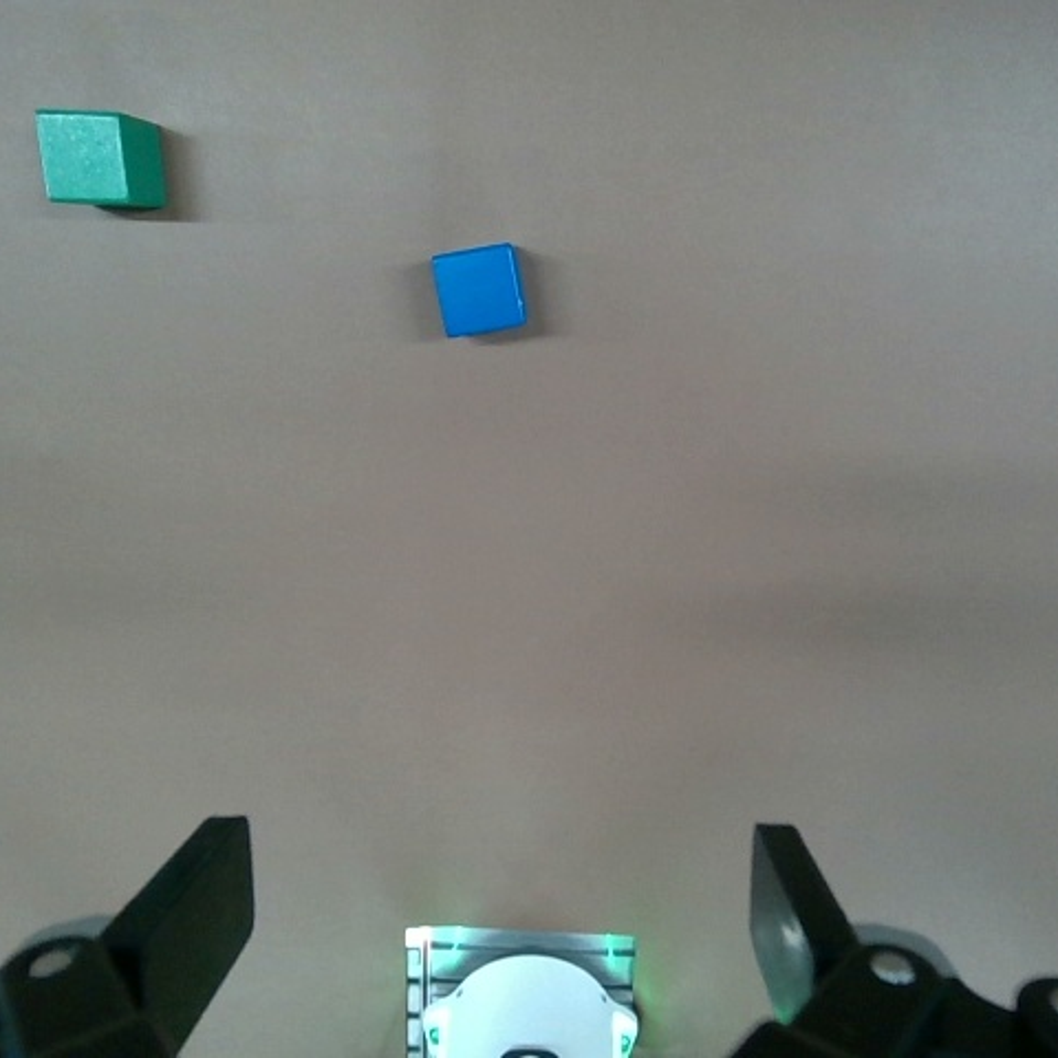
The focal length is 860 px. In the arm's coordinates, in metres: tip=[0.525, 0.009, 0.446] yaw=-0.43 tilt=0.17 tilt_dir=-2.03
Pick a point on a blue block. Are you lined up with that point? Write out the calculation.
Blue block: pixel (477, 281)
Going straight down, the gripper lands at: (548, 439)
Error right in the picture ≈ -0.041 m
Error up in the picture ≈ 0.106 m
Picture right, in the arm's axes = (cos(yaw), sin(yaw)) = (cos(-0.43), sin(-0.43)) = (0.909, -0.417)
Picture up, in the arm's axes = (-sin(yaw), cos(yaw)) = (0.417, 0.909)
Move = error right × picture right + error up × picture up = -0.041 × (0.909, -0.417) + 0.106 × (0.417, 0.909) = (0.007, 0.113) m
Target = tip + move = (0.525, 0.009) + (0.007, 0.113) = (0.532, 0.122) m
Distance to move = √(0.007² + 0.113²) = 0.113 m
Lined up (within 0.02 m)? 0.113 ≥ 0.02, so no
